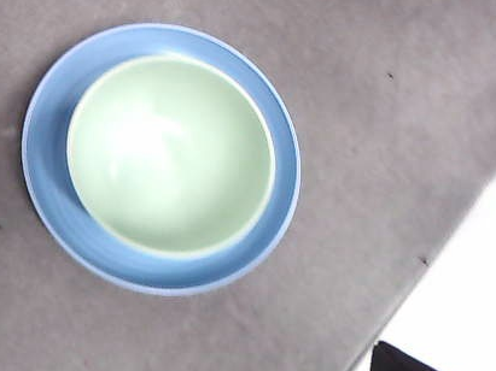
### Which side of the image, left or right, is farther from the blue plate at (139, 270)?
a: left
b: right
b

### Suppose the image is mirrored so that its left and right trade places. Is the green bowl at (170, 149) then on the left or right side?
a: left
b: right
b

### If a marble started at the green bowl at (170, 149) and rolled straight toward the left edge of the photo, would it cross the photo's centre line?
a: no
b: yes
a

